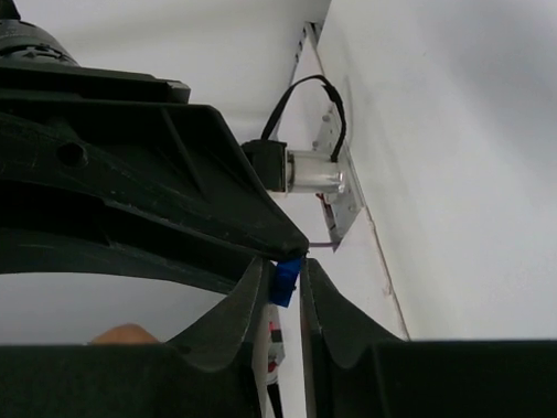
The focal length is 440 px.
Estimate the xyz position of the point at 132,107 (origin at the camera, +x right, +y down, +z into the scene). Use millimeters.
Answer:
(-54, -38, 163)

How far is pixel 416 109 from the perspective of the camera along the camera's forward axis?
46.7 cm

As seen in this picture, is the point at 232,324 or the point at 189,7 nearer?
the point at 232,324

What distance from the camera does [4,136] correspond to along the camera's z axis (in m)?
0.13

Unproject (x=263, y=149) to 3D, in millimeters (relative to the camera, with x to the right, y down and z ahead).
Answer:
(-21, -83, 604)

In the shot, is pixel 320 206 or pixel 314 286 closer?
pixel 314 286

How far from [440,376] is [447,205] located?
415mm

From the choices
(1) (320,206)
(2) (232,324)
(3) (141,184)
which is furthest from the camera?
(1) (320,206)

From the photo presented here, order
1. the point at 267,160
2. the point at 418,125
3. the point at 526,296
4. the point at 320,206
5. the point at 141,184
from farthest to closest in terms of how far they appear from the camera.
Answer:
1. the point at 320,206
2. the point at 267,160
3. the point at 418,125
4. the point at 526,296
5. the point at 141,184

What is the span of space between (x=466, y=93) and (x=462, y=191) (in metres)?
0.09

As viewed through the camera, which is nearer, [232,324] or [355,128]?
[232,324]

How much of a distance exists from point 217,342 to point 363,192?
53.8 cm

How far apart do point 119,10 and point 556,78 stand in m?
0.73

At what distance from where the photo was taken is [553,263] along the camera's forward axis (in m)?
0.30

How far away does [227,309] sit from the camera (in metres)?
0.10

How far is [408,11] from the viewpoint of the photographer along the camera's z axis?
0.48 meters

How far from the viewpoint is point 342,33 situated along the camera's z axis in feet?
2.18

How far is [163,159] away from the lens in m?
0.17

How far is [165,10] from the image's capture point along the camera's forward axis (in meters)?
0.79

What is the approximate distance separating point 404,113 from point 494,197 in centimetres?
17.5

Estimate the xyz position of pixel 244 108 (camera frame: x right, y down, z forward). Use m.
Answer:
(-0.080, -0.236, 1.019)

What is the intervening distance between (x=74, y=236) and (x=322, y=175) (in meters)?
0.51

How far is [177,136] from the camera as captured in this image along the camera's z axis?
0.17 meters
